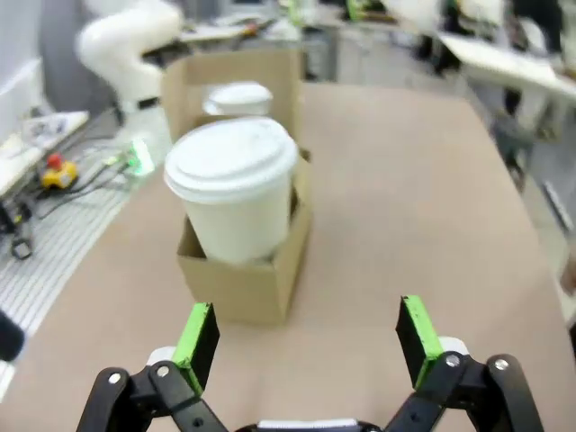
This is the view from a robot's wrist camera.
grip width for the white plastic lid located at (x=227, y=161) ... 3.4 inches.
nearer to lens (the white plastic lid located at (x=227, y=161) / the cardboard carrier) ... The white plastic lid.
